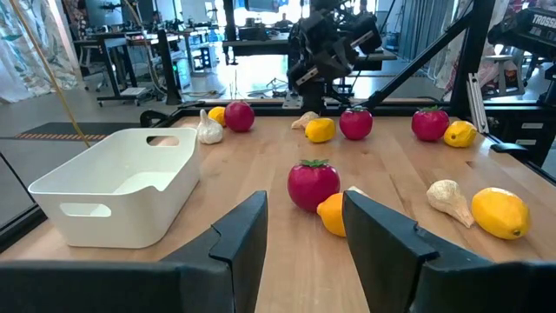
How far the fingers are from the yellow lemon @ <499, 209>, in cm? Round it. About 31 centimetres.
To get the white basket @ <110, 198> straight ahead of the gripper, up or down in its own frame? Down.
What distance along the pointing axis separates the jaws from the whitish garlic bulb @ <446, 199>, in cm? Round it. About 22 centimetres.
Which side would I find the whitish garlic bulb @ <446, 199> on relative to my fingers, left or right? Right.
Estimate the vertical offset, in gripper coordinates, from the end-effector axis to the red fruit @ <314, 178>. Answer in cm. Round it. 9 centimetres down.
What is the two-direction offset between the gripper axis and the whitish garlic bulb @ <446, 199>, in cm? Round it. 20 centimetres right and 11 centimetres down.
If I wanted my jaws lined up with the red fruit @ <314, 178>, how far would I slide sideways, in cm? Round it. 3 centimetres right.
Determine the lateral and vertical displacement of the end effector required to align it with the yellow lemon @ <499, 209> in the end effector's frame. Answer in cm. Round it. 23 centimetres right and 10 centimetres down.
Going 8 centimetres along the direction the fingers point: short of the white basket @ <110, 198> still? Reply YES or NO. YES.
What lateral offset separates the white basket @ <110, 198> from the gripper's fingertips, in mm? 187 millimetres left.
